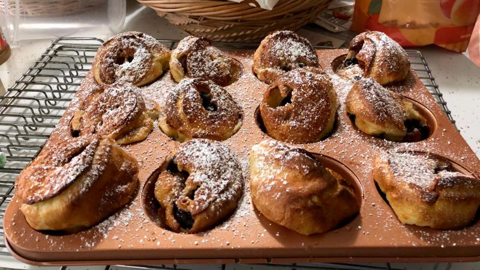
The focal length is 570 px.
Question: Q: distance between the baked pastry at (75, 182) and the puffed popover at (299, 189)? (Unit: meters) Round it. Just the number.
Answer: 0.14

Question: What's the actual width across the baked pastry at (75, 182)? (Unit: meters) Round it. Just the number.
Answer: 0.08

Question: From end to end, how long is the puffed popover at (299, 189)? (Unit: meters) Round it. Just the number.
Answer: 0.07

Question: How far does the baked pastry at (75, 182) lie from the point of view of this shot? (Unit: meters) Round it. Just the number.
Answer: 0.35

